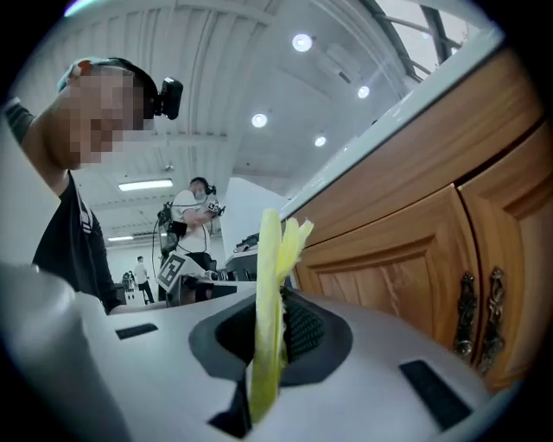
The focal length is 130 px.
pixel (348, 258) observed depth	162 millimetres
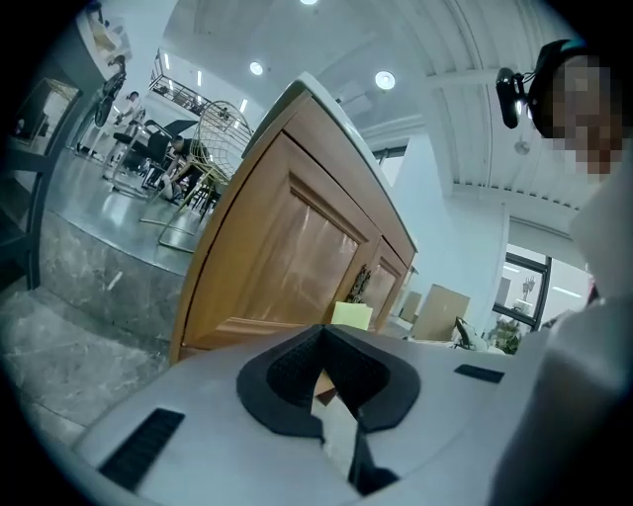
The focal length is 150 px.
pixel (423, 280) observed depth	2070 millimetres
